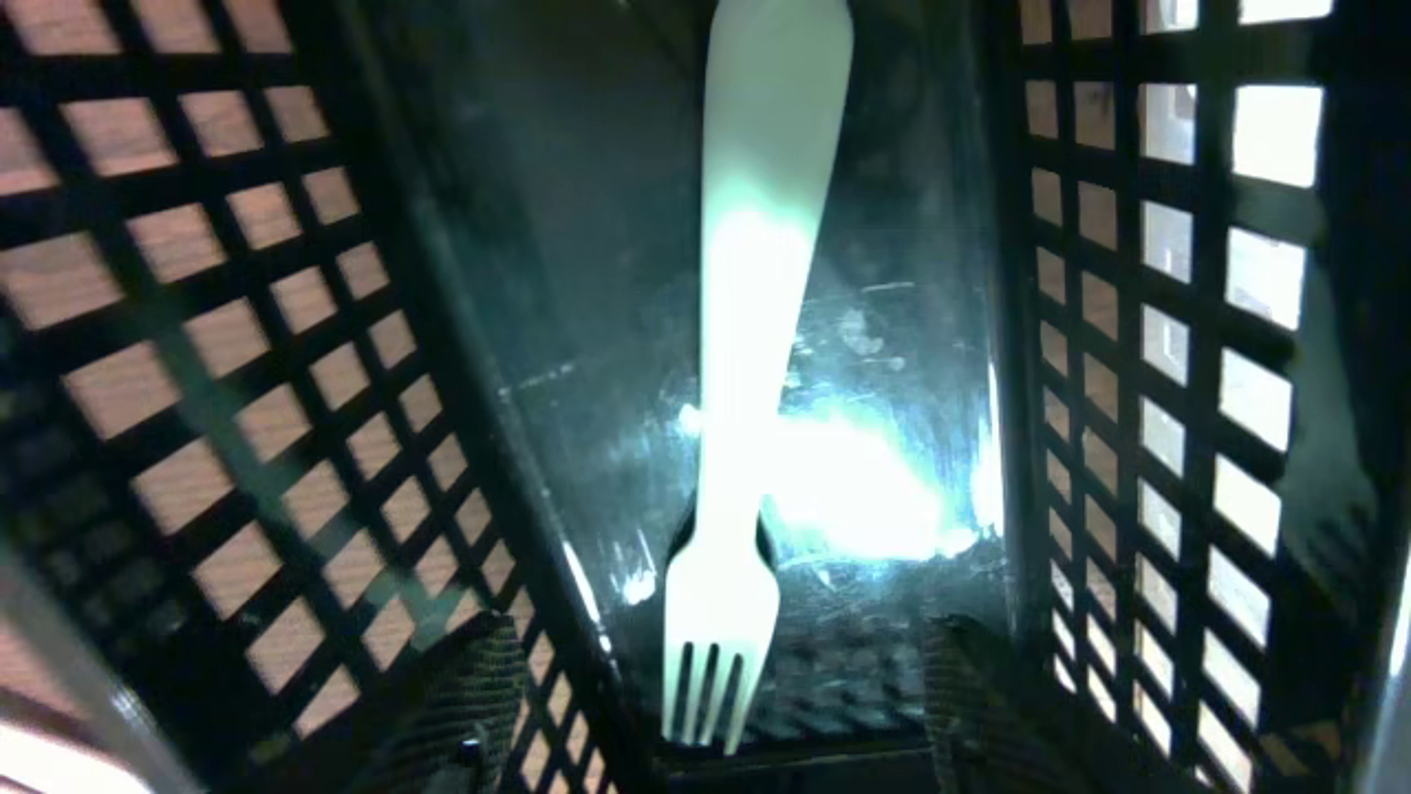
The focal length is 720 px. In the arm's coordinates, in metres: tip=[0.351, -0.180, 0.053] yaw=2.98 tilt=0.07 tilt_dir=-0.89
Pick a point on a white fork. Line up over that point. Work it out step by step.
White fork: pixel (781, 40)
Going straight down, the gripper lands at: (720, 462)
Error right in the picture ≈ 0.008 m
Error up in the picture ≈ 0.075 m
Picture right, in the arm's axes = (cos(yaw), sin(yaw)) = (cos(2.98), sin(2.98)) = (-0.987, 0.161)
Picture up, in the arm's axes = (-sin(yaw), cos(yaw)) = (-0.161, -0.987)
Move = error right × picture right + error up × picture up = 0.008 × (-0.987, 0.161) + 0.075 × (-0.161, -0.987) = (-0.020, -0.073) m
Target = tip + move = (0.351, -0.180) + (-0.020, -0.073) = (0.331, -0.253) m
Length of the move = √((-0.020)² + (-0.073)²) = 0.076 m
Lined up already (within 0.02 m)? 0.076 ≥ 0.02, so no
